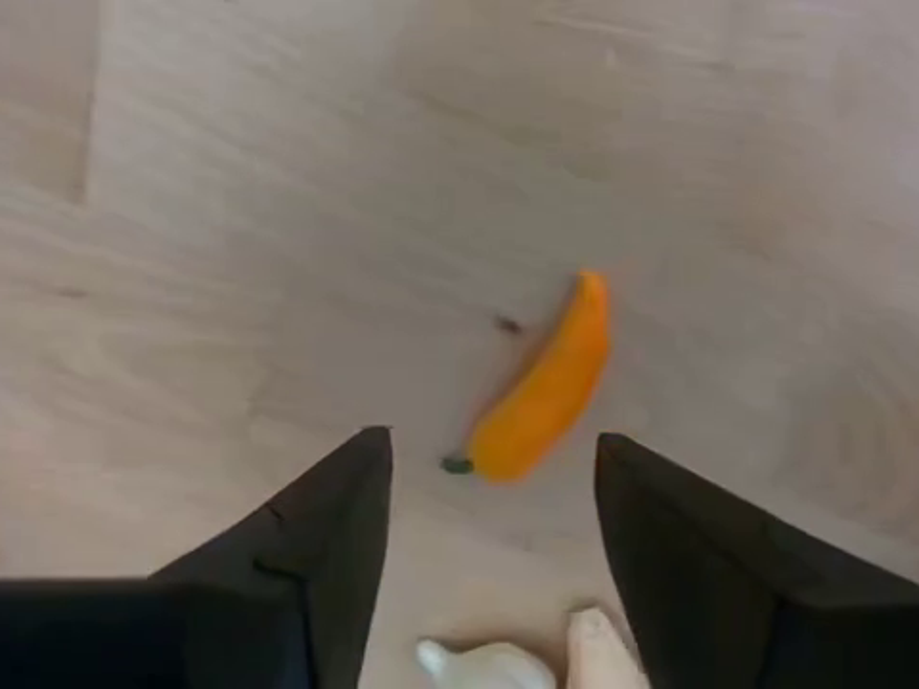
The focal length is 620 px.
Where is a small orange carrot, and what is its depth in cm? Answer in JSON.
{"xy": [544, 400], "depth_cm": 13.0}
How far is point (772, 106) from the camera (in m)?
0.104
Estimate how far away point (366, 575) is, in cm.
8.4
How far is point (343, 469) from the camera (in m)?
0.086
